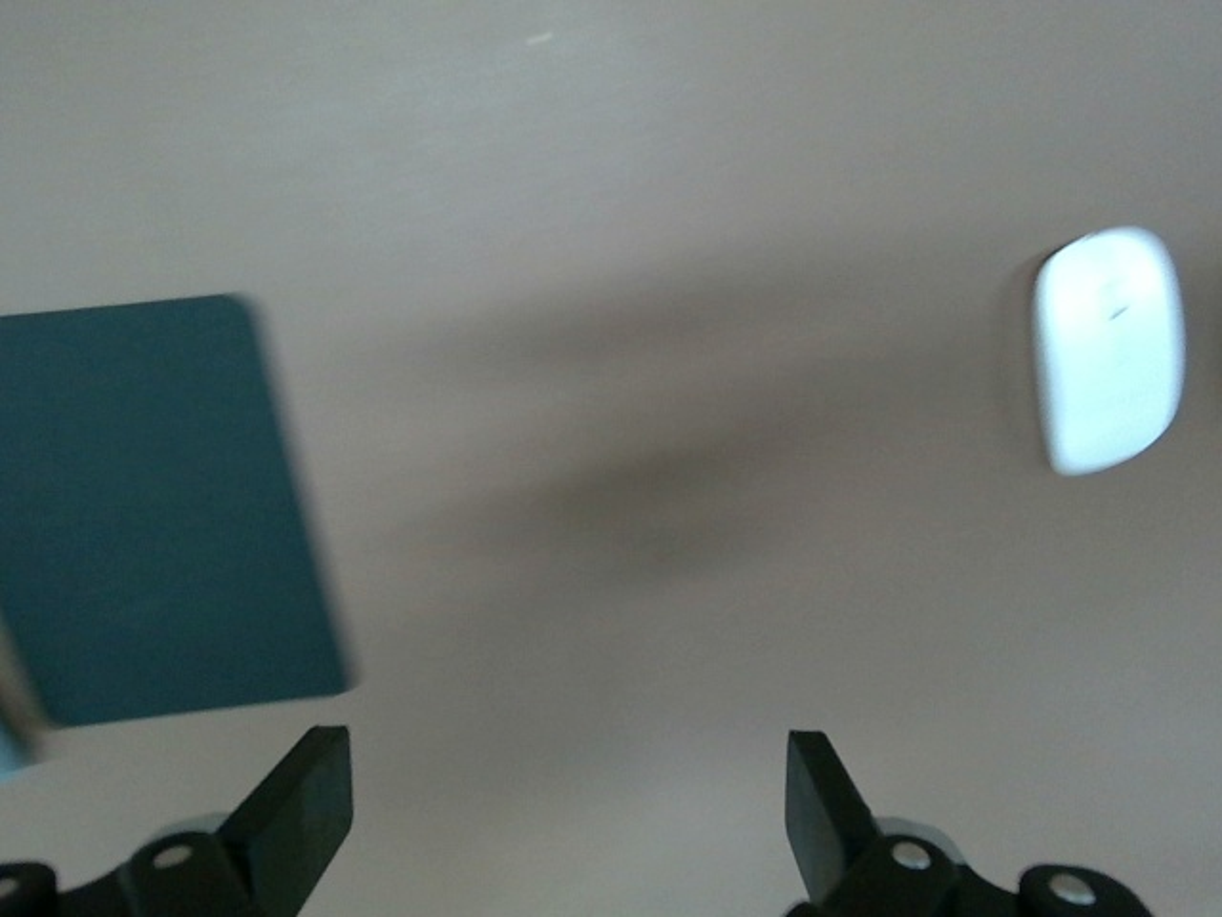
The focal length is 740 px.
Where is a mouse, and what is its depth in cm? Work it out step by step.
Pixel: (1108, 348)
Edges: (1108, 230), (1108, 467)
Span in the image = 467 - 230 = 237 px
Real span ≈ 11.2 cm
Depth = focal length × real span / span in the image = 740 × 11.2 / 237 = 35.0 cm
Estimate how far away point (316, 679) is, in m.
0.382
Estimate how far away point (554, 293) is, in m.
0.325
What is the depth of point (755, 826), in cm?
43.4
